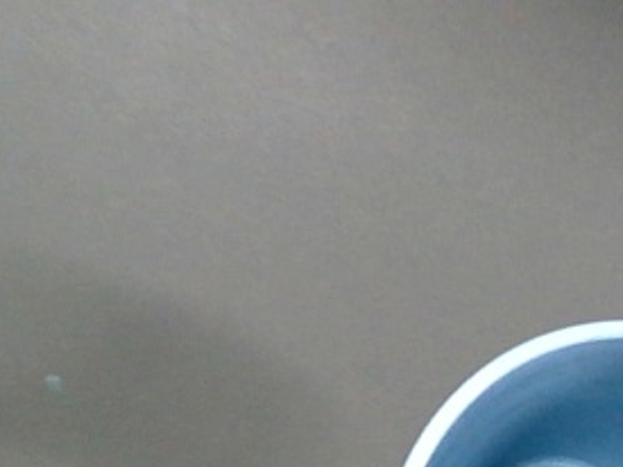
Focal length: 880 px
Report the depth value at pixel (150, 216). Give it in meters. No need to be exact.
0.42 metres
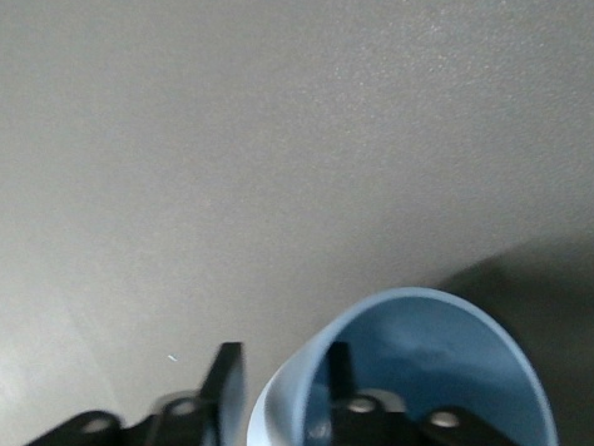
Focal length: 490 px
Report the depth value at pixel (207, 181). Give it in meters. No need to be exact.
0.24 metres
